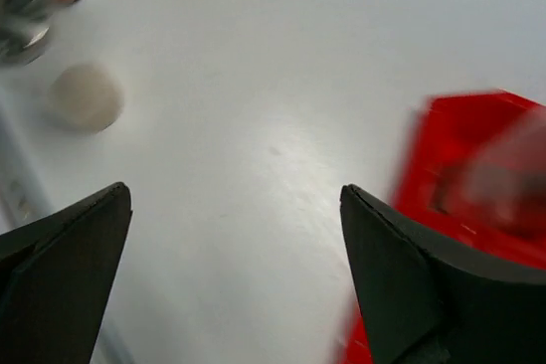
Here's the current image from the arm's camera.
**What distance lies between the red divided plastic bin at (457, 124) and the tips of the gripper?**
Straight-line range from the fingertips to the red divided plastic bin: 10.8 inches.

